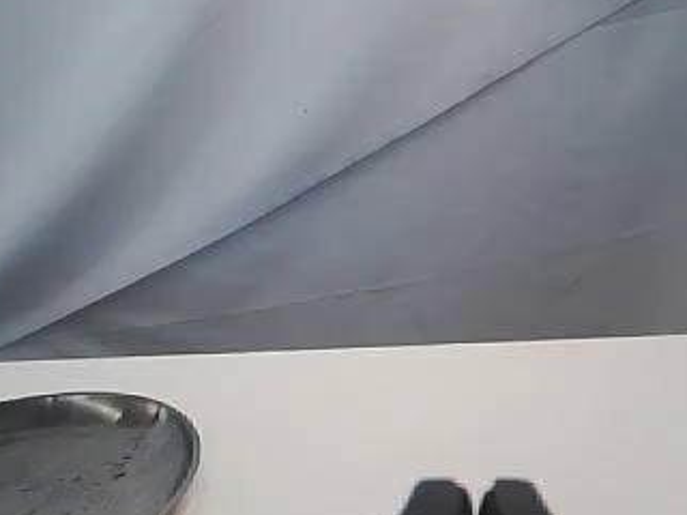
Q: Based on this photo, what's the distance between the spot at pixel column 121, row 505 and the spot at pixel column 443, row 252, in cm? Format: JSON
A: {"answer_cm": 68.9}
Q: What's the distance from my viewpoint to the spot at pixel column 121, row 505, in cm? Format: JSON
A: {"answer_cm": 60.3}
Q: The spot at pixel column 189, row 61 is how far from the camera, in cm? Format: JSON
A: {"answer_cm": 122.6}
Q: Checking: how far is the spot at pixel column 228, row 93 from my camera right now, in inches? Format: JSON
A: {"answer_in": 48.4}
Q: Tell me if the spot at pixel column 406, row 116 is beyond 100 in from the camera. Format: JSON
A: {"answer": false}
